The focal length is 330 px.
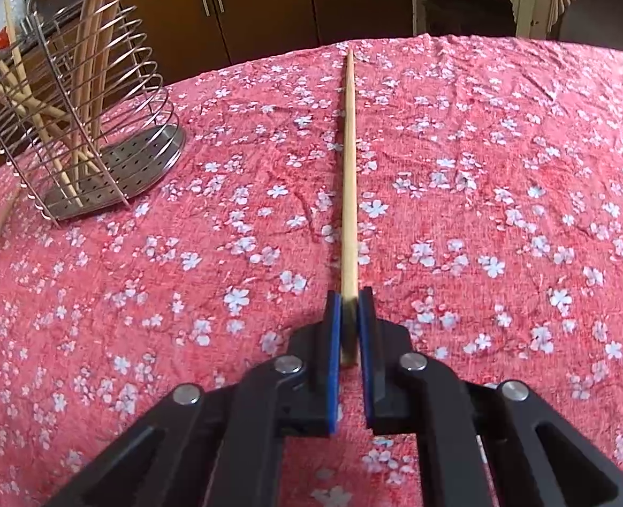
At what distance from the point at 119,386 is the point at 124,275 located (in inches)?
2.43

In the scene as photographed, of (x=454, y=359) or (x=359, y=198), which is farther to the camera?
(x=359, y=198)

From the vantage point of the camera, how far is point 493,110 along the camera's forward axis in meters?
0.19

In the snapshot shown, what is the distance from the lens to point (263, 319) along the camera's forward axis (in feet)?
0.45

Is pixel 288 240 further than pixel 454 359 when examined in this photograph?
Yes

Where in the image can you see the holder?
(83, 121)

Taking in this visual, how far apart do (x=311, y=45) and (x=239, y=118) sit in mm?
1206

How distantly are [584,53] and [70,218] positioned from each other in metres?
0.57

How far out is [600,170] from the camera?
0.15 m

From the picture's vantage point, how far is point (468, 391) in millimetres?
69

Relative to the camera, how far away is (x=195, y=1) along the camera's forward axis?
3.042 ft

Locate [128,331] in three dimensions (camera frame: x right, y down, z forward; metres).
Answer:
(-0.092, 0.040, 0.143)

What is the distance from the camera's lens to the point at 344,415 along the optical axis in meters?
0.11

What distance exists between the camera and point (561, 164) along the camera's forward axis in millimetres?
155

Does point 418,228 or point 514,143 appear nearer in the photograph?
point 418,228

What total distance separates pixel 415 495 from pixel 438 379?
0.06 m

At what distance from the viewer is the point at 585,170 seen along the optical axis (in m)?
0.15

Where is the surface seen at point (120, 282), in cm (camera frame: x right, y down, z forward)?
(-10.6, 1.8, 16.0)
